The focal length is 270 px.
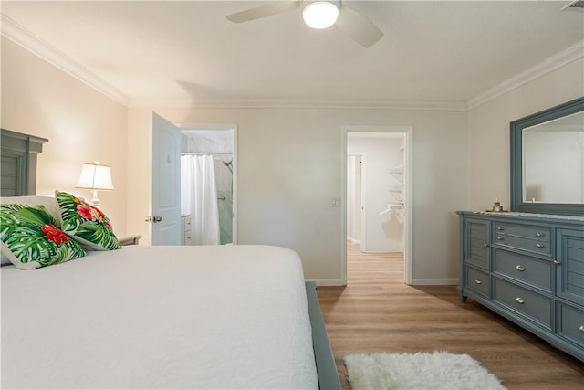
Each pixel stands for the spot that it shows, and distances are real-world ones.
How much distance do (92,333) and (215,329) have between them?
28cm

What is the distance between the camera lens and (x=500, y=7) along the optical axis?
170cm

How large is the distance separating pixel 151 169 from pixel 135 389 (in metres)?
2.44

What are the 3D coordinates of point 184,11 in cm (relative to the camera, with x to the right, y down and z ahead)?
(-71, -121, 175)

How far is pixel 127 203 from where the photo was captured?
3277 mm

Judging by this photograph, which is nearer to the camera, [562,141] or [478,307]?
[562,141]

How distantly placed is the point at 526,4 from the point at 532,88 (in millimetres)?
1226

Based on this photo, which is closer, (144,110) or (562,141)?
(562,141)

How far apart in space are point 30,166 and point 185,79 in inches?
59.9

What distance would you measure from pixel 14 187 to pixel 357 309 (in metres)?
2.95

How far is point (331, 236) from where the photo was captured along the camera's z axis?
11.1ft

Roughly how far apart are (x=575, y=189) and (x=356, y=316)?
2.07 meters

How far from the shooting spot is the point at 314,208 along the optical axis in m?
3.36

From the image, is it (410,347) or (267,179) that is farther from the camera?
(267,179)

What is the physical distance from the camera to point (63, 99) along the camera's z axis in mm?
2346

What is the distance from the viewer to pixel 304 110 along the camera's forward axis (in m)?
3.35

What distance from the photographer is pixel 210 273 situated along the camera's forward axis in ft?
3.61

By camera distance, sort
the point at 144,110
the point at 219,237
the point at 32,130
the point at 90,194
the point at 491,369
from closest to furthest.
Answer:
the point at 491,369 → the point at 32,130 → the point at 90,194 → the point at 144,110 → the point at 219,237

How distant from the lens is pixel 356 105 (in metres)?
3.34

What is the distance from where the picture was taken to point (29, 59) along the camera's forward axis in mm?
2047

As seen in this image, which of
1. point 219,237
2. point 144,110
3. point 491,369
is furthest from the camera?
point 219,237

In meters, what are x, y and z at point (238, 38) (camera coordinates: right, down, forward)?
(-0.41, -1.20, 2.05)

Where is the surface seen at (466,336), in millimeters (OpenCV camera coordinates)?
(1399, 1133, 2127)
